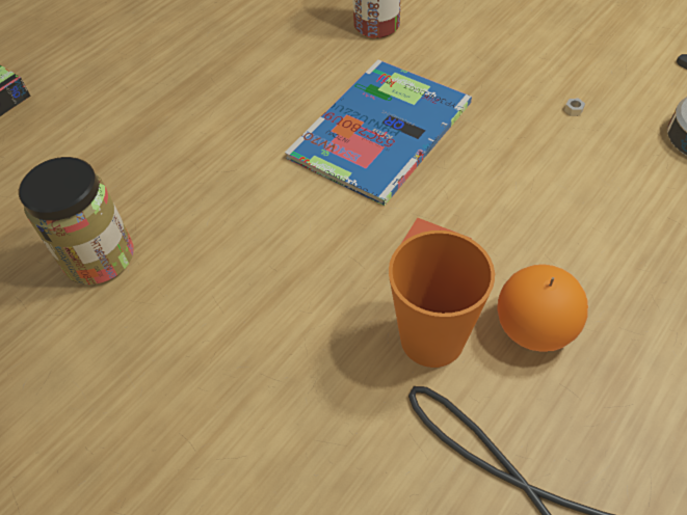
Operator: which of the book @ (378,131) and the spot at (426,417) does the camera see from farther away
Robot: the book @ (378,131)
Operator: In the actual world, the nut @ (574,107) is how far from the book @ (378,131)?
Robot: 22.9 centimeters
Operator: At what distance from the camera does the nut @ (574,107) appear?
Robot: 77.3 centimeters
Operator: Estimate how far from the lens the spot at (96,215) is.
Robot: 60.1 centimeters
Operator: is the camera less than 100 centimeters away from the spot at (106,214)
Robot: yes
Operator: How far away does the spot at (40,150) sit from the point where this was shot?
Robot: 78.3 centimeters
